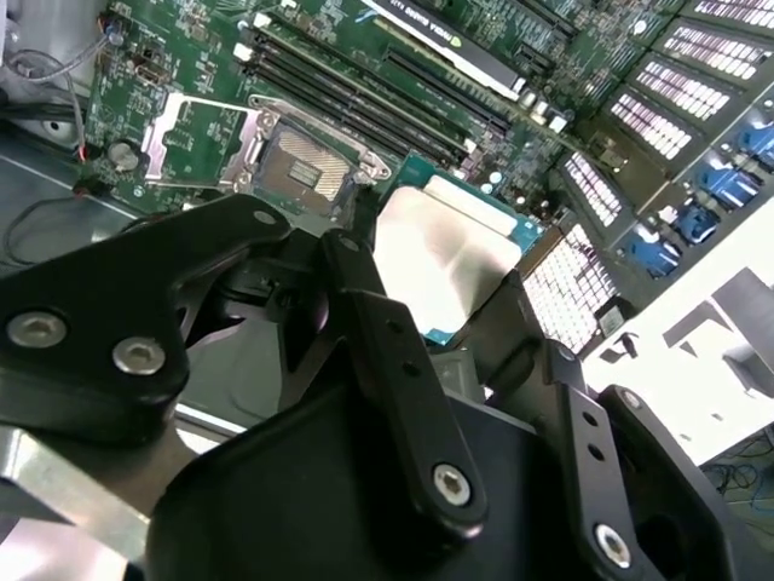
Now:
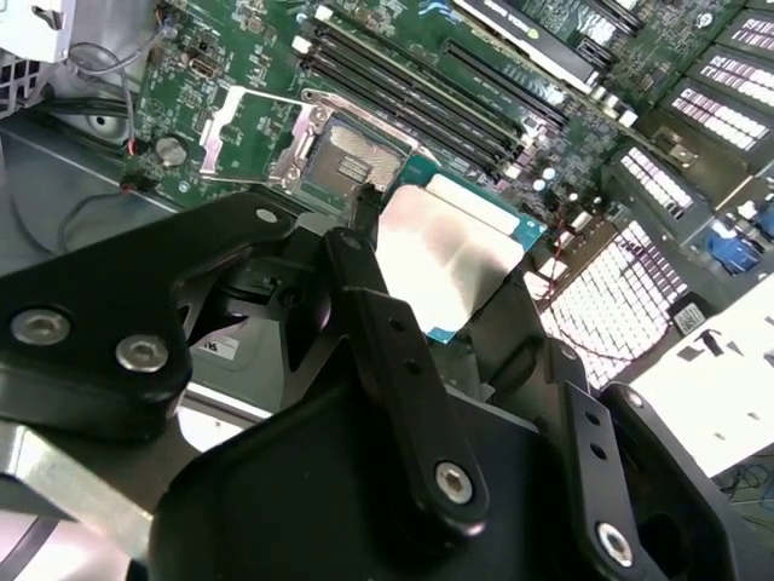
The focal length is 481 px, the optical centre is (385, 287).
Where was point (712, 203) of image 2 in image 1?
[635, 208]
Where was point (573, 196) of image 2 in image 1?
[521, 200]
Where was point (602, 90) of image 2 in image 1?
[532, 96]
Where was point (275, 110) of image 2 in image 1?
[224, 116]
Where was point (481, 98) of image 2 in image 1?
[425, 104]
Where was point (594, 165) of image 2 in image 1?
[541, 169]
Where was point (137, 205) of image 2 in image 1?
[92, 209]
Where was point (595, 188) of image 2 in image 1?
[543, 191]
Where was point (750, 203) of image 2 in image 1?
[670, 208]
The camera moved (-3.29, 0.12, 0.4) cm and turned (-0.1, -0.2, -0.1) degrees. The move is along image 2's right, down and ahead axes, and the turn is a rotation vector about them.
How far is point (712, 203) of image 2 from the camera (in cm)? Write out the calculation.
Match in image 1: (635, 208)
Lens distortion: small
Corrected for the turn = (635, 208) rotated by (0.1, 0.2, 0.1) degrees = (637, 207)
Parallax in x = 637 − 712 = -75 px
Pixels from centre = 637 − 385 = 252 px
Depth = (focal length × move right − pixels from centre × move ahead) / parallax = (481 × (-3.29) − 252 × 0.4) / (-75) = (-1582.49 − 100.8) / (-75) = -1683.29 / (-75) = 22.4 cm
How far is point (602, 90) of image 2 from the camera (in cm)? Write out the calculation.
Match in image 1: (532, 96)
Lens distortion: small
Corrected for the turn = (532, 96) rotated by (0.1, 0.2, 0.1) degrees = (534, 95)
Parallax in x = 534 − 602 = -68 px
Pixels from centre = 534 − 385 = 149 px
Depth = (focal length × move right − pixels from centre × move ahead) / parallax = (481 × (-3.29) − 149 × 0.4) / (-68) = (-1582.49 − 59.6) / (-68) = -1642.09 / (-68) = 24.1 cm
